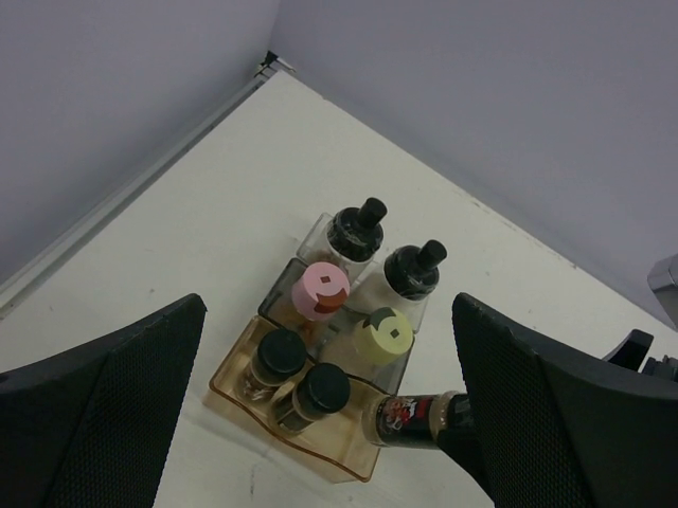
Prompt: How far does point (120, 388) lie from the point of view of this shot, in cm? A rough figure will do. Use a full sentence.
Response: From where the picture was taken, point (120, 388) is about 9 cm away.

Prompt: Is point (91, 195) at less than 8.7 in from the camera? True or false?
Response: False

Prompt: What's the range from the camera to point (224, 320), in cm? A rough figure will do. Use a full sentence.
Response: Point (224, 320) lies at roughly 44 cm from the camera.

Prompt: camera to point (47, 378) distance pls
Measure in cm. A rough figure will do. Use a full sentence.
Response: The z-distance from the camera to point (47, 378) is 8 cm.

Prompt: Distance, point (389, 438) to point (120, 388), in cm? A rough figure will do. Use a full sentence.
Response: Between point (389, 438) and point (120, 388), the distance is 24 cm.

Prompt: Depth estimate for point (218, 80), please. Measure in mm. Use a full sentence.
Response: The estimated depth of point (218, 80) from the camera is 613 mm.

